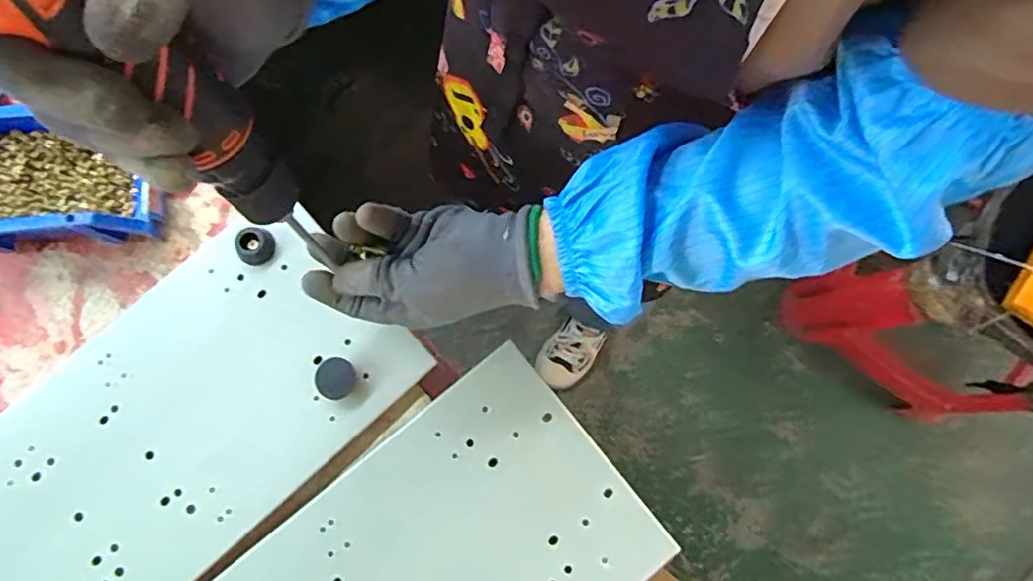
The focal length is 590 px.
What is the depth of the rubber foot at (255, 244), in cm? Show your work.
Edge pixels: (234, 246), (276, 246)
Actual span ≈ 3.3 cm
Span in pixels = 276 − 234 = 42 px
Distance from the camera = focal length × actual span ÷ span in pixels = 590 × 3.3 ÷ 42 = 46.4 cm
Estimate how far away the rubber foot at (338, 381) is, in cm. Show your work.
Edge pixels: (313, 378), (358, 378)
Actual span ≈ 3.4 cm
Span in pixels = 358 − 313 = 45 px
Distance from the camera = focal length × actual span ÷ span in pixels = 590 × 3.4 ÷ 45 = 44.6 cm
